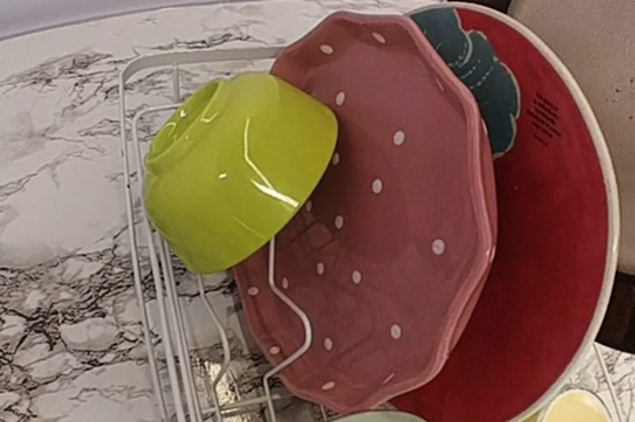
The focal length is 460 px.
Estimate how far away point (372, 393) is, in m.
0.190
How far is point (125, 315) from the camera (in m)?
0.290
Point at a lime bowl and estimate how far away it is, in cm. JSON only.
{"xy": [236, 170], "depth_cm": 19.4}
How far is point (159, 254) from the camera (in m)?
0.316
